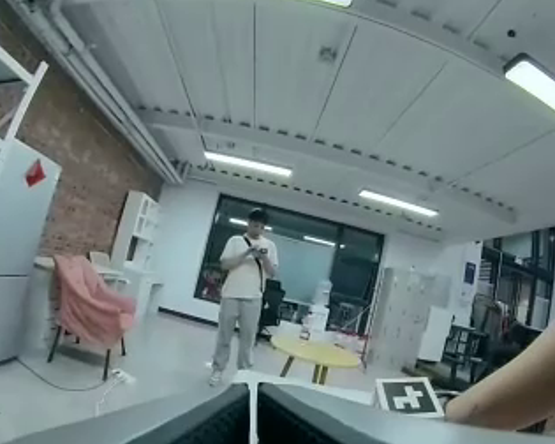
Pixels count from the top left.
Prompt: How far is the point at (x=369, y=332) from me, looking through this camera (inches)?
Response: Maybe 191.9 inches.

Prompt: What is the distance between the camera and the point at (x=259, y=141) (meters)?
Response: The camera is 3.408 meters from the point at (x=259, y=141).

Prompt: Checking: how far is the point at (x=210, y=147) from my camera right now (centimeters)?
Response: I'd estimate 425.8 centimeters.

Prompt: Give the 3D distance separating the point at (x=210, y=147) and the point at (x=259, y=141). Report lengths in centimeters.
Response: Looks like 123.0 centimeters.

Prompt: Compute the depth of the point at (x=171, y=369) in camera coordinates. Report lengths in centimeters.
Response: About 229.1 centimeters.

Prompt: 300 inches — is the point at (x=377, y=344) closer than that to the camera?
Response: yes

